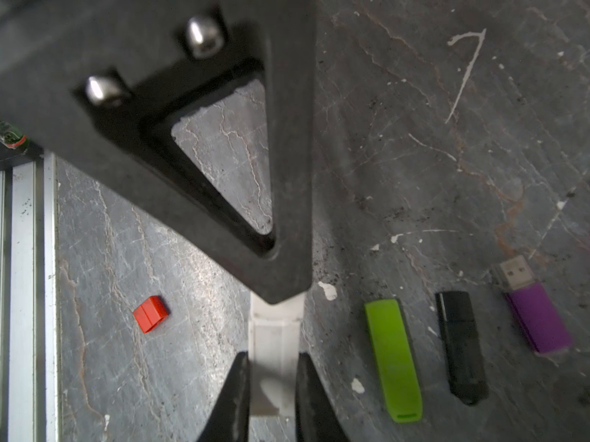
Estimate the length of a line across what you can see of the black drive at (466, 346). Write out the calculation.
True size ≈ 1.8 cm
Edges: (445, 350), (479, 344)
Apparent size = √((479 − 445)² + (350 − 344)²) = 35 px
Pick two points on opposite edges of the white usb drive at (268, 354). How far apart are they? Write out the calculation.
True size ≈ 1.8 cm
Edges: (248, 353), (299, 357)
Apparent size = √((299 − 248)² + (357 − 353)²) = 51 px
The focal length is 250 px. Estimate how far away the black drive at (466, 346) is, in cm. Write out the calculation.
Distance = focal length × true size ÷ apparent size = 250 × 1.8 ÷ 35 = 12.9 cm
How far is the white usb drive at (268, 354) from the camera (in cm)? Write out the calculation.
Distance = focal length × true size ÷ apparent size = 250 × 1.8 ÷ 51 = 8.8 cm
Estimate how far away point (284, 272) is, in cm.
7.4
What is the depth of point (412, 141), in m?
0.164
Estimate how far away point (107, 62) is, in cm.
4.6
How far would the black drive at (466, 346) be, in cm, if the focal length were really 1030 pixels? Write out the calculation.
Distance = focal length × true size ÷ apparent size = 1030 × 1.8 ÷ 35 = 53.0 cm
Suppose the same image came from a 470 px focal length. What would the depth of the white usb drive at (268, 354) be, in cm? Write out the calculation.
Distance = focal length × true size ÷ apparent size = 470 × 1.8 ÷ 51 = 16.6 cm
